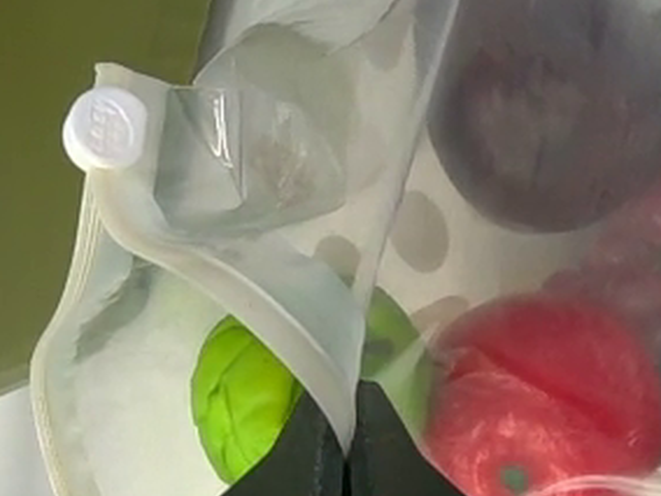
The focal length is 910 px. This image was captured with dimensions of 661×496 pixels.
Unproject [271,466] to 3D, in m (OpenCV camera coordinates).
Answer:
(-0.007, 0.025, 0.103)

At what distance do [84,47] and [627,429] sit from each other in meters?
0.222

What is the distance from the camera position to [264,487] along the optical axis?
0.096 m

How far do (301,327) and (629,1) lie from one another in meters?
0.232

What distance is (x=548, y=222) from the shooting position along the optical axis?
11.16 inches

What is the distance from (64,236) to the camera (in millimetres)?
361

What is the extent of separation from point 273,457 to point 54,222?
26.7 cm

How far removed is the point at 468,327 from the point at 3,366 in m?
0.199

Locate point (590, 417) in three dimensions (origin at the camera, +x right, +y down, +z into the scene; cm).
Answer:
(7.1, 4.7, 24.6)

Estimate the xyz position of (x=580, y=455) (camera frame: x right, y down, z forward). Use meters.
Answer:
(0.068, 0.056, 0.243)

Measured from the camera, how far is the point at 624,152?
0.951ft

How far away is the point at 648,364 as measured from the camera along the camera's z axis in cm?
26.5

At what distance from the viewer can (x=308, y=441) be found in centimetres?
11.3

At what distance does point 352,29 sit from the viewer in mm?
366

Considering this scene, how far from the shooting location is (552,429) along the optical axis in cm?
24.4

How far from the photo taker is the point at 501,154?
0.931 ft
